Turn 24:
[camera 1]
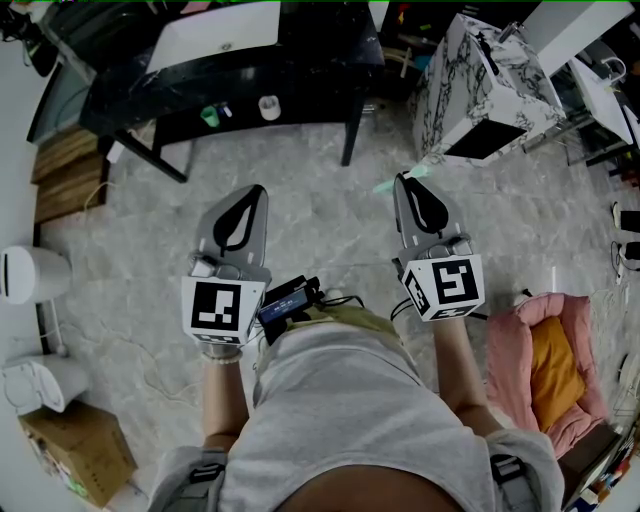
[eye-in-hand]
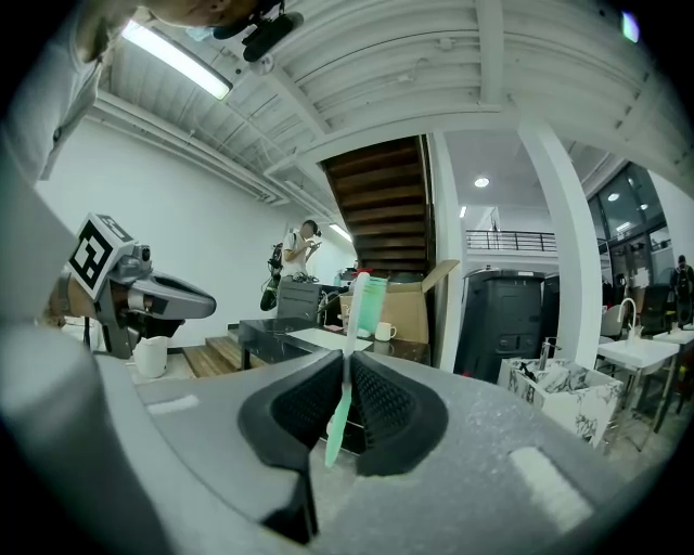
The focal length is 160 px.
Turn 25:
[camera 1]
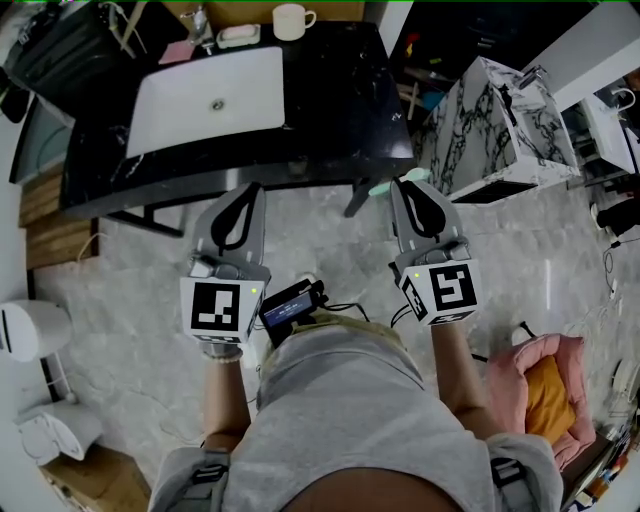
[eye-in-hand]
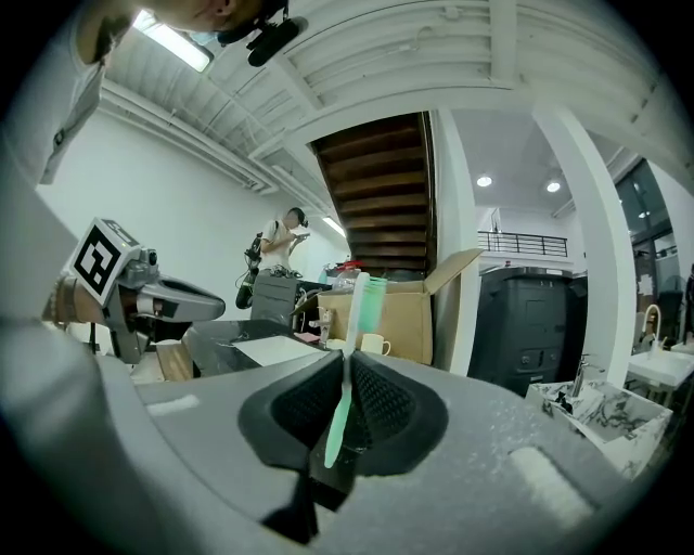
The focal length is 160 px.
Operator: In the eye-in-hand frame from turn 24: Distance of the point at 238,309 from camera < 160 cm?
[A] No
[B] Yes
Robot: A
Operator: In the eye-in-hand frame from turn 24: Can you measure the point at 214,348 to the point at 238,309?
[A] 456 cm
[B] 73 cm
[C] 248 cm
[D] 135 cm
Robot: B
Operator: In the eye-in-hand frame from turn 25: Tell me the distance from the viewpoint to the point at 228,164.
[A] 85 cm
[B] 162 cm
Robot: B
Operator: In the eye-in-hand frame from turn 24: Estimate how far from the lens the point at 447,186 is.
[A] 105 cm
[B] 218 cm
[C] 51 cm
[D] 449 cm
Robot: A
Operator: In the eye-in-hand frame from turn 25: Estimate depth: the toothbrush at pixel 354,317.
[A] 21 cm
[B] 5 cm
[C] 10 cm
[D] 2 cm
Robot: C
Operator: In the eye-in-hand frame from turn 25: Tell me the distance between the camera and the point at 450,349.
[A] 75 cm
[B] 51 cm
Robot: A
